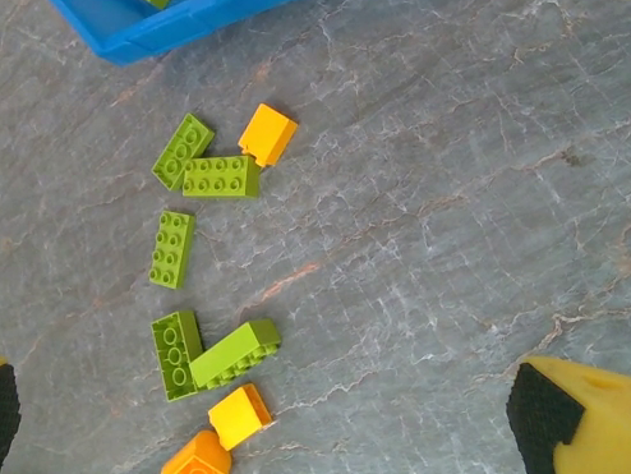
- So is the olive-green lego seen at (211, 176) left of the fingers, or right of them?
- Left
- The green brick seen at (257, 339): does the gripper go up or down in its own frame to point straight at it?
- Down
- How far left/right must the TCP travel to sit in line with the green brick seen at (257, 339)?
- Left 3mm
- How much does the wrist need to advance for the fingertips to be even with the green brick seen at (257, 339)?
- 198mm
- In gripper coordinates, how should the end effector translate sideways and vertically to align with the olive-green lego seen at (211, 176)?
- Left 41mm, then down 95mm
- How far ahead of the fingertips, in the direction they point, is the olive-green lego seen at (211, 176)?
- 302mm
